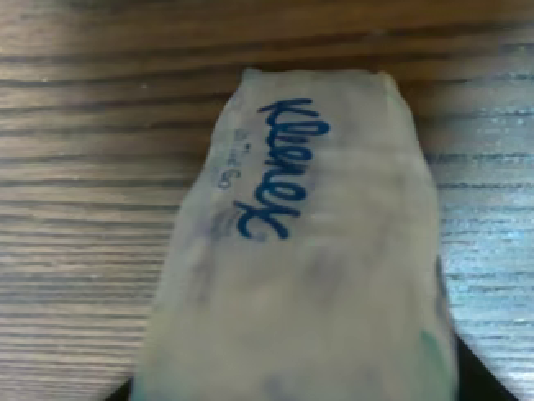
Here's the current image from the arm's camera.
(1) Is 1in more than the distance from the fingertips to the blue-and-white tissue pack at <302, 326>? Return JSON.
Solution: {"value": false}
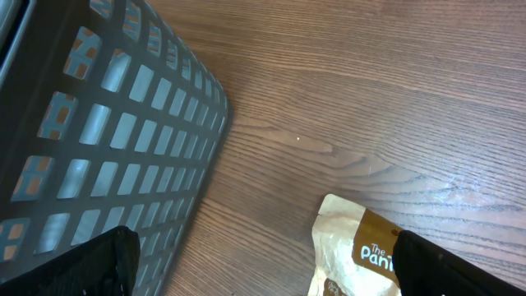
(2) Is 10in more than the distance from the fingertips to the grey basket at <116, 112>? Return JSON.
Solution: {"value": true}
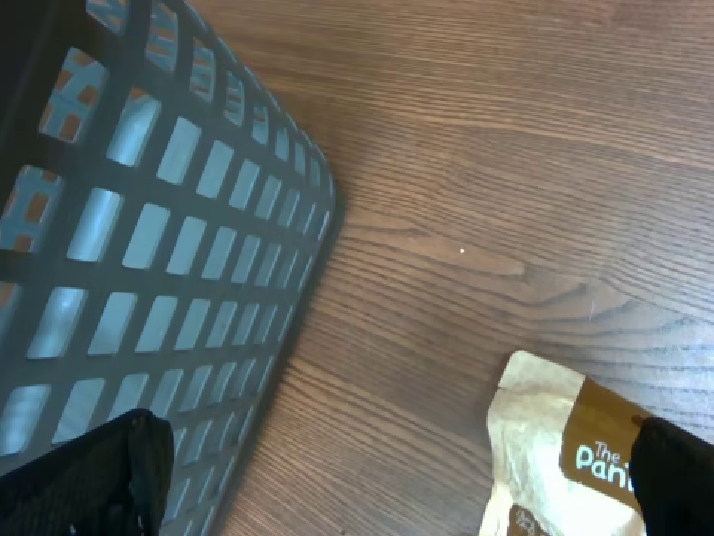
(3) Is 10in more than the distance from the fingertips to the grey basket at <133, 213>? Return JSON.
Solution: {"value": true}
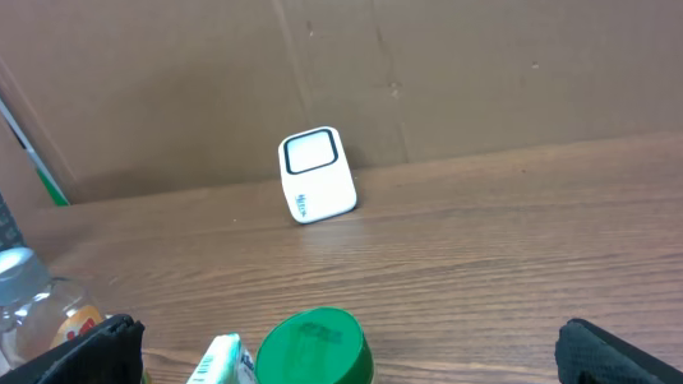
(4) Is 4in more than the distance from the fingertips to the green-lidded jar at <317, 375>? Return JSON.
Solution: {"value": false}
